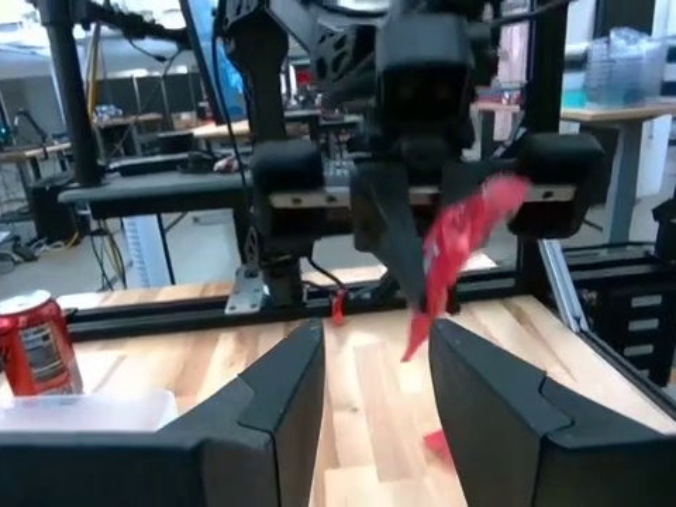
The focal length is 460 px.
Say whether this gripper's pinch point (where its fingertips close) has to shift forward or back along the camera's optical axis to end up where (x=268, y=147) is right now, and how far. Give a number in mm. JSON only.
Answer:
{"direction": "forward", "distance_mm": 135}

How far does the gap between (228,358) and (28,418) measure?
216 millimetres

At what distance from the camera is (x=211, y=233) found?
13.223 feet

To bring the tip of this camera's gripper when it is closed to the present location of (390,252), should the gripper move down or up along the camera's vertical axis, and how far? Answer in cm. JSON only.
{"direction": "up", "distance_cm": 2.0}

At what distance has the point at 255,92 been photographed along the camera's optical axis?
0.545m

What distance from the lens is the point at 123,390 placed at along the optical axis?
1.697ft

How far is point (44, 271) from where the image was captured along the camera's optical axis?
355.3cm

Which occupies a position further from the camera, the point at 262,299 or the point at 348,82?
the point at 262,299

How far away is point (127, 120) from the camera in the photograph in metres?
4.804

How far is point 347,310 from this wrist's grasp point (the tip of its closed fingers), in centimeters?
54.6

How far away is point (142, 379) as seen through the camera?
0.537 metres

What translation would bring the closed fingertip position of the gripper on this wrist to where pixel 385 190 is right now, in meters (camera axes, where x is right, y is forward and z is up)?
(0.014, 0.121, 0.052)

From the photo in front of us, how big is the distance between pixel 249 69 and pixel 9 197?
4.735 m

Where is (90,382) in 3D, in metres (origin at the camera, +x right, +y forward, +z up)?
(-0.295, 0.538, -0.154)

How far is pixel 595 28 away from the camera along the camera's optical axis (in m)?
2.793

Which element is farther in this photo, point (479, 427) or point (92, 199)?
point (92, 199)

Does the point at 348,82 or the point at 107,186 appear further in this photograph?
the point at 107,186

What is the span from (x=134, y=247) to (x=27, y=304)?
5.595 ft

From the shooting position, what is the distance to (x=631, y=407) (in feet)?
1.401

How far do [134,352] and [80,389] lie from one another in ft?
0.312

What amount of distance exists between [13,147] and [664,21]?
5.175 metres

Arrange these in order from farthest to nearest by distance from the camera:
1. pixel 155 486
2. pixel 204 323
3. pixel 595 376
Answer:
1. pixel 204 323
2. pixel 595 376
3. pixel 155 486

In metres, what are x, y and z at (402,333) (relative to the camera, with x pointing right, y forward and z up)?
(0.083, 0.595, -0.104)

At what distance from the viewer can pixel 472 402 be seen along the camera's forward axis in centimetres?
8.0

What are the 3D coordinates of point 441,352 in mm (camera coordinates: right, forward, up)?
(21, 95, -21)

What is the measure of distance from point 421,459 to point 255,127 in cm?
41.2

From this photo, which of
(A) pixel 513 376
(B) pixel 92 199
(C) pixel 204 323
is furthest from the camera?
(B) pixel 92 199
